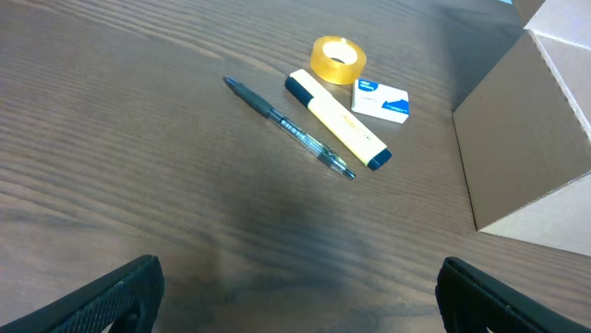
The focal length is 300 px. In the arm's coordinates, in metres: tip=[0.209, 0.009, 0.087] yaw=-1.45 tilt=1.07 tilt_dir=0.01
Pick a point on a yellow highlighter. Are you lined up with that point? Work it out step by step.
Yellow highlighter: pixel (345, 126)
Going straight down, the gripper lands at: (260, 318)
Error right in the image ≈ 0.059 m
Error up in the image ≈ 0.147 m
Image right, in the arm's axes = (cos(yaw), sin(yaw)) = (cos(-1.45), sin(-1.45)) = (0.121, -0.993)
Image up, in the arm's axes = (-sin(yaw), cos(yaw)) = (0.993, 0.121)
Move = error right × image right + error up × image up = 0.059 × (0.121, -0.993) + 0.147 × (0.993, 0.121) = (0.153, -0.041) m
Target = tip + move = (0.209, 0.009) + (0.153, -0.041) = (0.362, -0.032) m
Length of the move = √(0.153² + (-0.041)²) = 0.158 m
Lined up (within 0.02 m)? 0.158 ≥ 0.02, so no
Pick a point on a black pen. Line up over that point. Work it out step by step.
Black pen: pixel (259, 104)
Going straight down, the gripper lands at: (260, 318)
Error right in the image ≈ -0.015 m
Error up in the image ≈ 0.161 m
Image right, in the arm's axes = (cos(yaw), sin(yaw)) = (cos(-1.45), sin(-1.45)) = (0.121, -0.993)
Image up, in the arm's axes = (-sin(yaw), cos(yaw)) = (0.993, 0.121)
Move = error right × image right + error up × image up = -0.015 × (0.121, -0.993) + 0.161 × (0.993, 0.121) = (0.158, 0.034) m
Target = tip + move = (0.209, 0.009) + (0.158, 0.034) = (0.367, 0.043) m
Length of the move = √(0.158² + 0.034²) = 0.162 m
Already lined up (within 0.02 m)? 0.162 ≥ 0.02, so no
